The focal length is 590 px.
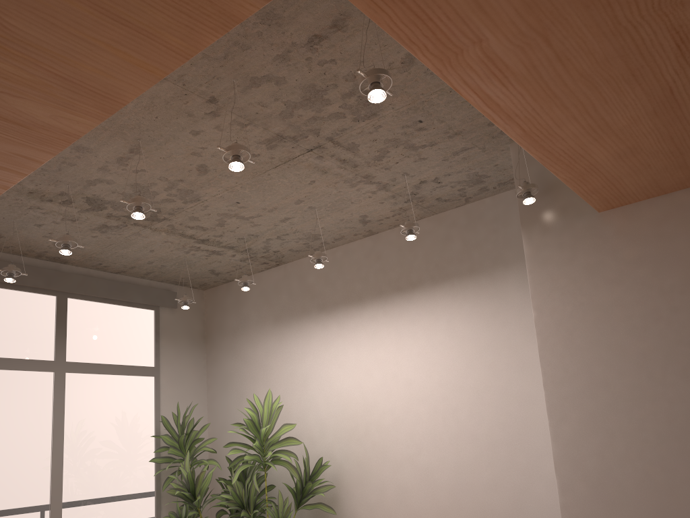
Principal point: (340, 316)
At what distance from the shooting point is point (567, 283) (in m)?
3.44

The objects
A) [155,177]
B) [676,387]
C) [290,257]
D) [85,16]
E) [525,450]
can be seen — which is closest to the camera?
[85,16]

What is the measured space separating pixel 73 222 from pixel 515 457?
372 cm

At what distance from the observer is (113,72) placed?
1.58 meters

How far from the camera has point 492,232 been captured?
180 inches

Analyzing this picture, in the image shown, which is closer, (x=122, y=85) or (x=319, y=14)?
(x=122, y=85)

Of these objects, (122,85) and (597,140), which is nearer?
(122,85)

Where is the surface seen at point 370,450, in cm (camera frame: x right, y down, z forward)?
(25, 113, 504)

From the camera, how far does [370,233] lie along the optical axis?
5235 mm

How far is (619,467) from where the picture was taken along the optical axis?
3.16m

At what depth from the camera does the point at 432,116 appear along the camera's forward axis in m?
3.39

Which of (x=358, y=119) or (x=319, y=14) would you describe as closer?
(x=319, y=14)

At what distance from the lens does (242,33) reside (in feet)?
8.54

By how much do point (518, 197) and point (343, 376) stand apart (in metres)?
2.40

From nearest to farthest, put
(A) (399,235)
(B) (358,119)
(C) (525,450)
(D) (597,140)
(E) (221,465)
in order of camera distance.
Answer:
(D) (597,140) < (B) (358,119) < (C) (525,450) < (A) (399,235) < (E) (221,465)

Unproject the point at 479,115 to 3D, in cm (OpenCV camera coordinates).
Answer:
(80, -115, 342)

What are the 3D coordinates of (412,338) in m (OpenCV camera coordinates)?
(0.59, 0.18, 4.91)

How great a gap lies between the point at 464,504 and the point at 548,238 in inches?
82.7

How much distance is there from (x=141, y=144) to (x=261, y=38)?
119cm

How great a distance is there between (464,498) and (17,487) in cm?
358

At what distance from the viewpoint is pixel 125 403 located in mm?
5715

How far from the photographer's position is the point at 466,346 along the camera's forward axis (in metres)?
4.59

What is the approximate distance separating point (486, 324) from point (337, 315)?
1.48 metres
